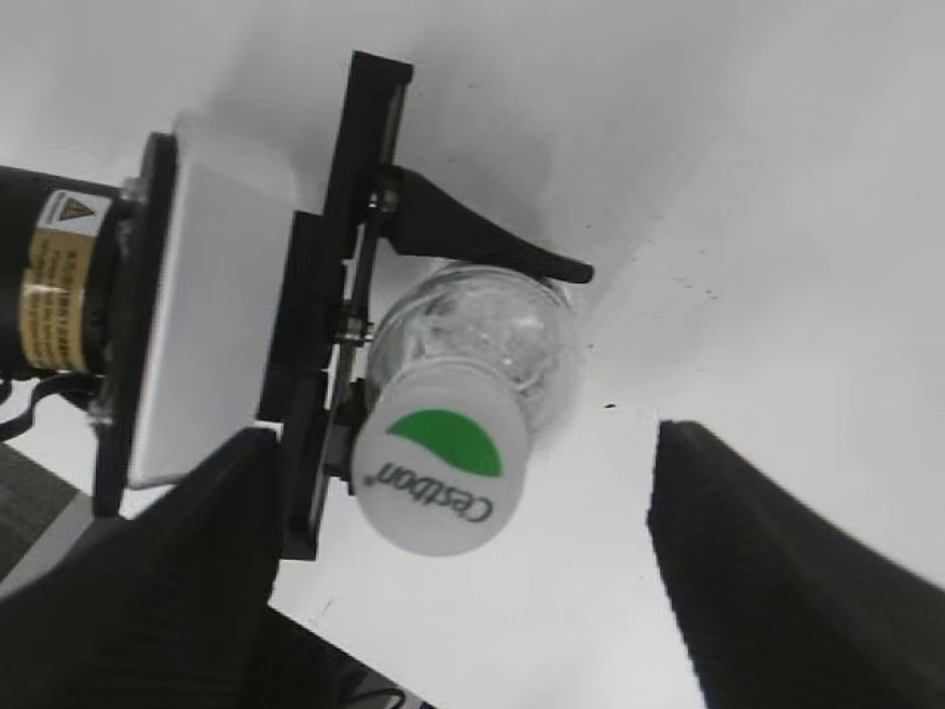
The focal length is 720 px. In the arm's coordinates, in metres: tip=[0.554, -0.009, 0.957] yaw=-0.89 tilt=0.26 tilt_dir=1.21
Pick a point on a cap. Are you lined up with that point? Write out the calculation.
Cap: pixel (439, 479)
Going straight down, the gripper lands at: (468, 479)
Gap right in the picture ≈ -0.004 m
Gap up in the picture ≈ 0.001 m
Picture right, in the arm's axes = (cos(yaw), sin(yaw)) = (cos(-0.89), sin(-0.89)) = (0.629, -0.777)
Picture up, in the arm's axes = (-sin(yaw), cos(yaw)) = (0.777, 0.629)
Move = gap right · picture right + gap up · picture up = -0.004 · (0.629, -0.777) + 0.001 · (0.777, 0.629) = (-0.002, 0.004) m
New position = tip + move = (0.554, -0.009) + (-0.002, 0.004) = (0.552, -0.005) m
Length of the move = √((-0.002)² + 0.004²) = 0.004 m
Lined up (within 0.02 m)? 0.004 < 0.02, so yes
